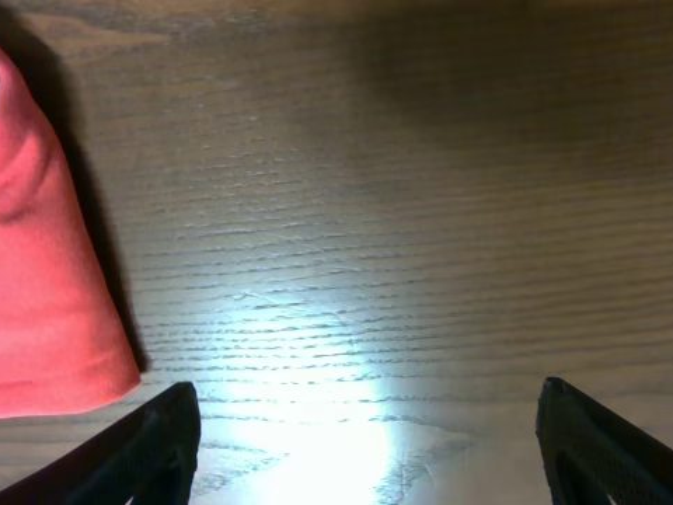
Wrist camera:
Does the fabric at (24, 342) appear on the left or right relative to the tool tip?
left
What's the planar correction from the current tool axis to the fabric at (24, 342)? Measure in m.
left 0.145 meters, down 0.044 meters
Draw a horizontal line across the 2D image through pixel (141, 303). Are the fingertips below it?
yes
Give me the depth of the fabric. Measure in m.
~0.191 meters
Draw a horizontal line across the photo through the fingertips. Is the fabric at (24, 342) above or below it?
above
